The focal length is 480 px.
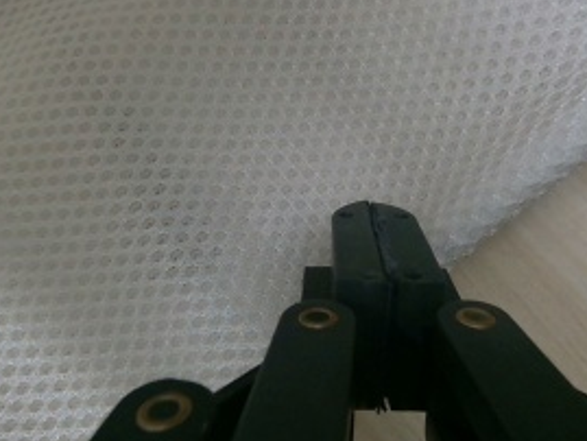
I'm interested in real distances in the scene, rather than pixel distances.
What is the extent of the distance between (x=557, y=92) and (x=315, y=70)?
5.0 centimetres

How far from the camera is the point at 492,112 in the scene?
9.4 cm

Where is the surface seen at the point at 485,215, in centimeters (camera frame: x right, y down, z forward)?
(3.8, -0.1, 9.2)

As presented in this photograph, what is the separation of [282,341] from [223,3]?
0.080m

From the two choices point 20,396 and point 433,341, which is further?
point 20,396

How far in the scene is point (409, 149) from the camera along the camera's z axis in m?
0.097

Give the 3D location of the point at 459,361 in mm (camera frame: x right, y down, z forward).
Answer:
(22, 18, 60)

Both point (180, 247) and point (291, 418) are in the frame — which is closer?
point (291, 418)

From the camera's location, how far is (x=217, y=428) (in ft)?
0.187

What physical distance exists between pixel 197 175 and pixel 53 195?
0.031 metres

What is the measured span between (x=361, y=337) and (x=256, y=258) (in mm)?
32

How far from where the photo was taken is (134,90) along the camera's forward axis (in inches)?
4.19

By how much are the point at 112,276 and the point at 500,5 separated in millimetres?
99

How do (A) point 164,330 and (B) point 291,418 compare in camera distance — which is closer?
(B) point 291,418

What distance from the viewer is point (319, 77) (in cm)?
10.3

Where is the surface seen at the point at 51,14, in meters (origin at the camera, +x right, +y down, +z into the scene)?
(-0.061, -0.052, 0.123)

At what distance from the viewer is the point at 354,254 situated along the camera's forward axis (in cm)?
8.0

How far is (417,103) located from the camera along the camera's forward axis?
9.8 cm

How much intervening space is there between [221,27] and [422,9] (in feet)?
0.146

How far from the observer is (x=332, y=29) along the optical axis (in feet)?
0.340

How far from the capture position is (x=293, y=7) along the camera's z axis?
10.6 cm
